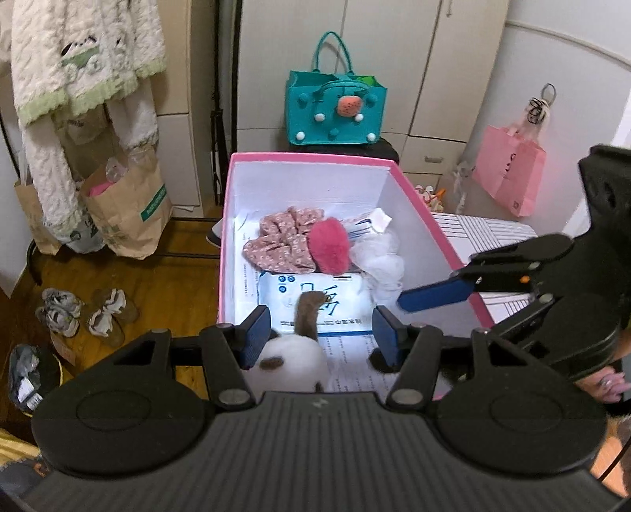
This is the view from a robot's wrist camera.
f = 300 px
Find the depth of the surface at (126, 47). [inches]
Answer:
22.0 in
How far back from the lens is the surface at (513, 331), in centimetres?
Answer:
11.3 cm
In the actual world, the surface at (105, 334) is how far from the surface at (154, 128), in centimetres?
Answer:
75.5 cm
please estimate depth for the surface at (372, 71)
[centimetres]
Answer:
88.1 cm
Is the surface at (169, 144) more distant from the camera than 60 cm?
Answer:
yes
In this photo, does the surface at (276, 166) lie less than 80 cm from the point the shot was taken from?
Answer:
yes
